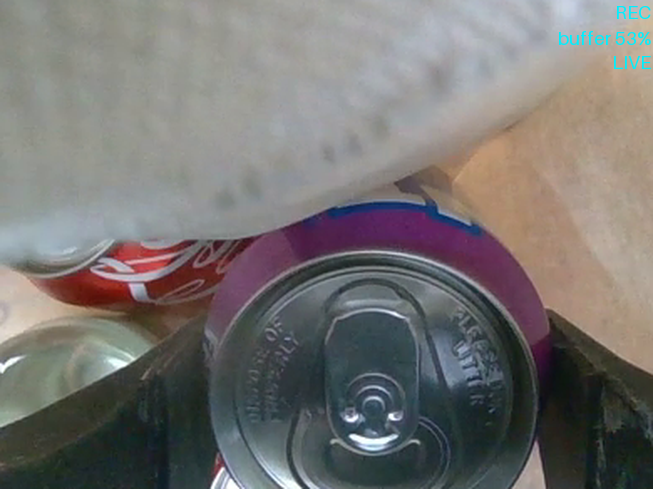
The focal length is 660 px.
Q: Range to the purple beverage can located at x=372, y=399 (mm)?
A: 108
